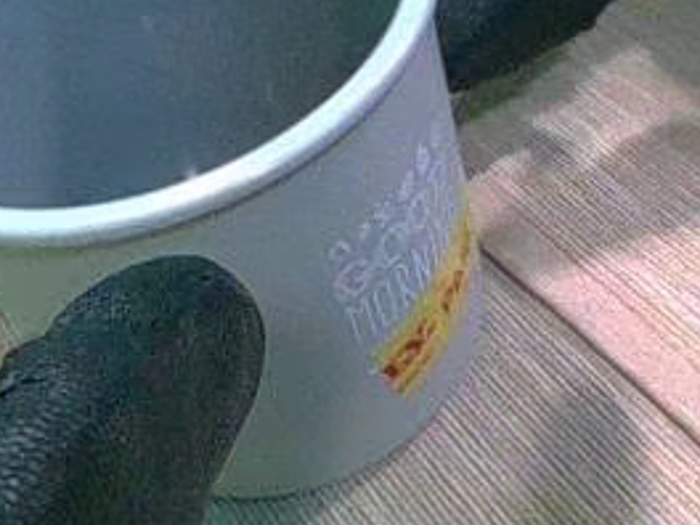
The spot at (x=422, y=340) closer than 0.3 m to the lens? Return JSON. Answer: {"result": true}
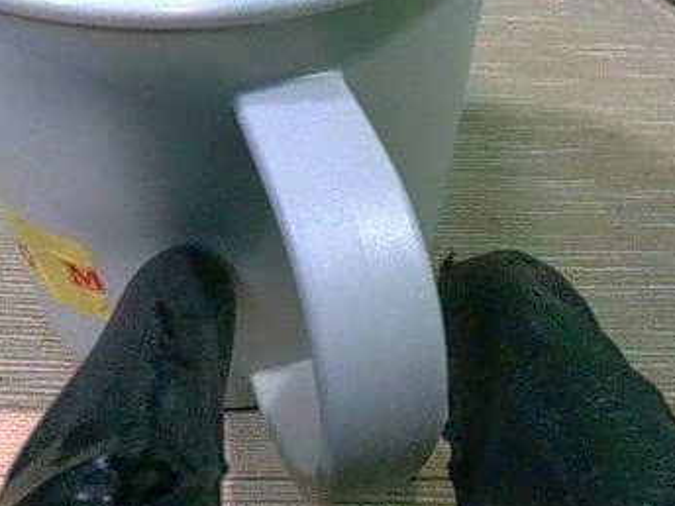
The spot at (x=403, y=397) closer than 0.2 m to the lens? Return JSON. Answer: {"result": true}
